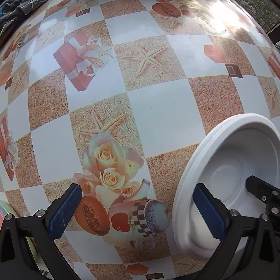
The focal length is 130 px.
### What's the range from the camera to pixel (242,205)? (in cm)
10.3 cm

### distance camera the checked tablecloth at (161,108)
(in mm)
121 mm

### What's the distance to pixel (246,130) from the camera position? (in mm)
84 mm

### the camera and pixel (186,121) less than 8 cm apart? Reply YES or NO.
NO

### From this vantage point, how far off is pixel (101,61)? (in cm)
12.3 cm

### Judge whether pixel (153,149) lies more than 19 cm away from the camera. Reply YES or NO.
NO

